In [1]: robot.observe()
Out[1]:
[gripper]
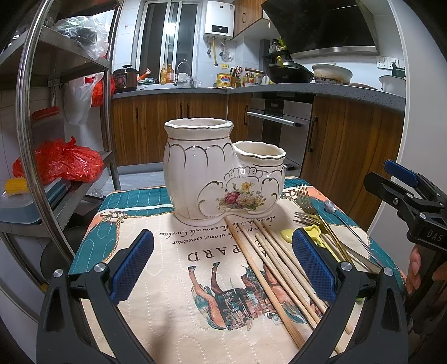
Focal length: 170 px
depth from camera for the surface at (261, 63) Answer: Roughly 1605 millimeters
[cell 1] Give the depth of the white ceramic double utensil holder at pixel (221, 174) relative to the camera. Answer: Roughly 195 millimeters
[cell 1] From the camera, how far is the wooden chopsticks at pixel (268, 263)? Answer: Roughly 170 millimeters
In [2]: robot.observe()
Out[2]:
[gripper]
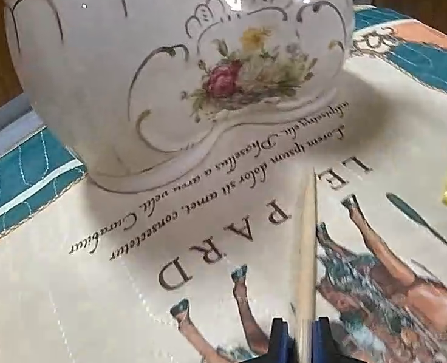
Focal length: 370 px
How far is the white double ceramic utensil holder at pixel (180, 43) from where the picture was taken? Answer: Roughly 141 millimeters
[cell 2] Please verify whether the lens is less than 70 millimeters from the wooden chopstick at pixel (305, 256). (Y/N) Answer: N
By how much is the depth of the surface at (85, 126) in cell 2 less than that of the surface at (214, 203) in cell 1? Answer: 60 millimeters
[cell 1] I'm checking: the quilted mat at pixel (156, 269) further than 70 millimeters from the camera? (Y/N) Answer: Y
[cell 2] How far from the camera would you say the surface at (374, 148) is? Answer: Roughly 181 millimeters
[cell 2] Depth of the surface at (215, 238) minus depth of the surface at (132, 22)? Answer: Roughly 32 millimeters
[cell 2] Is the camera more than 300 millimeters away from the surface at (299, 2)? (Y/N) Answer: N
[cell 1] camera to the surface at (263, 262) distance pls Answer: Roughly 178 millimeters
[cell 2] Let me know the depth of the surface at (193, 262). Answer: Roughly 151 millimeters
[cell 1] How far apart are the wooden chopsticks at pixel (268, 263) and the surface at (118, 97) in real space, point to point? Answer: Roughly 1604 millimeters
